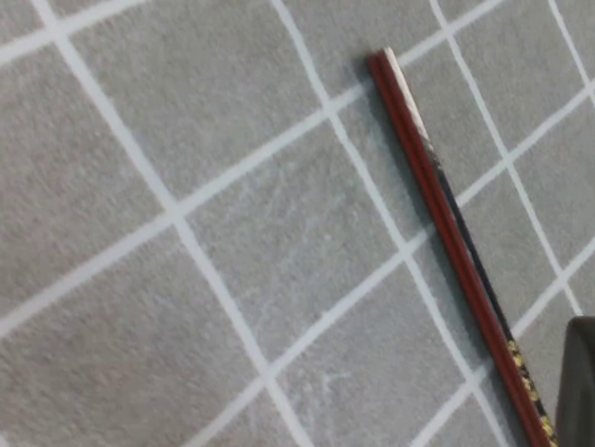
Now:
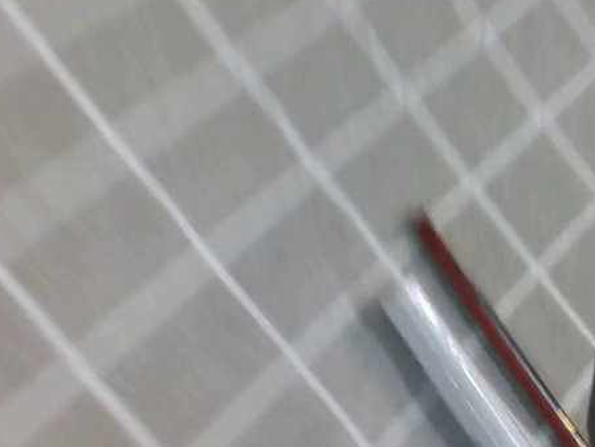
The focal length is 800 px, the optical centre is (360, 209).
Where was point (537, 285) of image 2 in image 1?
[503, 179]
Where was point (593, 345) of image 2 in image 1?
[553, 265]
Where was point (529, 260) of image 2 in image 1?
[500, 146]
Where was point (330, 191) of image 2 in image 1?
out of view
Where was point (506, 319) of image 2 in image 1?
[467, 218]
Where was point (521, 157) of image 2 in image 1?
[510, 7]
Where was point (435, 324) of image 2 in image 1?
[379, 211]
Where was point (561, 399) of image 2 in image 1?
[512, 327]
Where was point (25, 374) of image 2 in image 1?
out of view
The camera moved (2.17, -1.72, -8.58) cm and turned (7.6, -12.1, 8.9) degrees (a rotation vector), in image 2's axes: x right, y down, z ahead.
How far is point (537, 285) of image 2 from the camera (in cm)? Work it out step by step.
Match in image 1: (503, 179)
Lens distortion: small
Corrected for the turn = (503, 179) rotated by (-7.6, 12.1, -8.9) degrees = (689, 250)
Shift in x = 689 - 537 = 152 px
Pixels from centre = 689 - 360 = 329 px
Depth = (focal length * move right - pixels from centre * move ahead) / shift = (800 * 2.17 - 329 * (-8.58)) / 152 = (1736 - (-2822.82)) / 152 = 4558.82 / 152 = 30.0 cm
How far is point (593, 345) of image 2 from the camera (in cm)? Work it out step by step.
Match in image 1: (553, 265)
Lens distortion: small
Corrected for the turn = (553, 265) rotated by (-7.6, 12.1, -8.9) degrees = (765, 334)
Shift in x = 765 - 593 = 172 px
Pixels from centre = 765 - 360 = 405 px
Depth = (focal length * move right - pixels from centre * move ahead) / shift = (800 * 2.17 - 405 * (-8.58)) / 172 = (1736 - (-3474.9)) / 172 = 5210.9 / 172 = 30.3 cm
